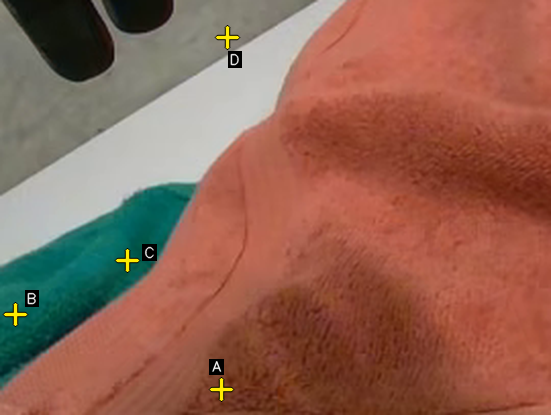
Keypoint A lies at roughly 9.6 inches from the camera.
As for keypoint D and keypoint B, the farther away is keypoint D.
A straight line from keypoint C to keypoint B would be 2.1 inches long.
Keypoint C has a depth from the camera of 13.8 inches.
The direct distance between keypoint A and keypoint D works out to 17.3 inches.
